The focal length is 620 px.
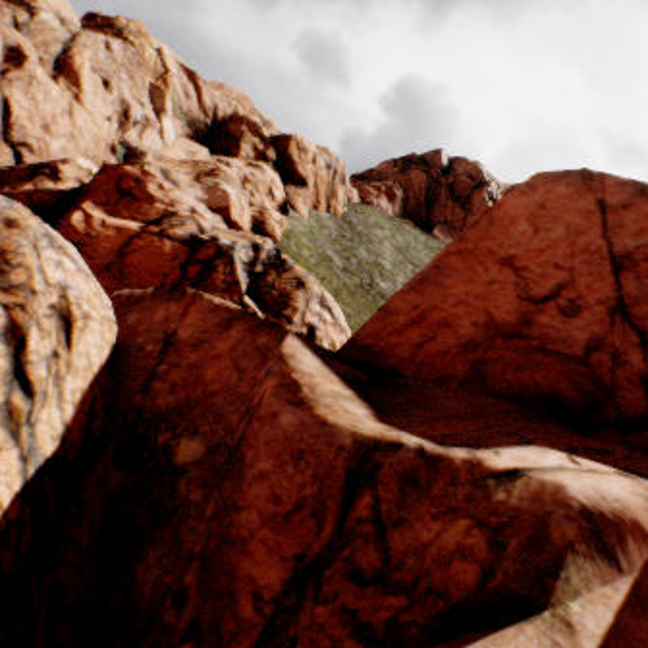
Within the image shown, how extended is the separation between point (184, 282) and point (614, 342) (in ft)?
48.0

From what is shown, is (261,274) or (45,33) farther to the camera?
(45,33)

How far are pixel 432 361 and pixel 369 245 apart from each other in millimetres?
34687

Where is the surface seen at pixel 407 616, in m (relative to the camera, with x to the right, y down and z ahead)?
(1.34, 4.39, 9.61)

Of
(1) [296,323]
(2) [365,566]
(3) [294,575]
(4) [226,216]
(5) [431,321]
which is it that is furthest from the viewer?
(4) [226,216]

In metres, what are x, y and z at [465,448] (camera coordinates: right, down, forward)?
(2.88, 2.46, 12.20)

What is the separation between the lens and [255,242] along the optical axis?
2431 centimetres

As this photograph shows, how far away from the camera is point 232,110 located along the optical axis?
5354 centimetres

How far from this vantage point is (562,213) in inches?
864

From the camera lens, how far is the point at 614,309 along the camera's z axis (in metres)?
19.7

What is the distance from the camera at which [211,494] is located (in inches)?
572

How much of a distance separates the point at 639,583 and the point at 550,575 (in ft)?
5.48

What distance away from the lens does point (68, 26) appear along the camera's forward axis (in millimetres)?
31124

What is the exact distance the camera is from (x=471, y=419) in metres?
14.6

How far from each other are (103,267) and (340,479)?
13131 mm

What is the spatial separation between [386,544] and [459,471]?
180 cm

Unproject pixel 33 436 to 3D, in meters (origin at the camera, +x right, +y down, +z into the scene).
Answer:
(-5.72, 2.22, 14.18)

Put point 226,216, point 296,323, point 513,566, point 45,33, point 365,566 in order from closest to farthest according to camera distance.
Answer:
point 513,566 → point 365,566 → point 296,323 → point 45,33 → point 226,216

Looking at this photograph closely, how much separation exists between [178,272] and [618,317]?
49.4ft

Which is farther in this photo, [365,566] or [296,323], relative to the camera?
[296,323]

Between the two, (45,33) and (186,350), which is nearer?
(186,350)

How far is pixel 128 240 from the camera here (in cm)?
2234

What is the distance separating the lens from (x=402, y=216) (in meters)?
68.2
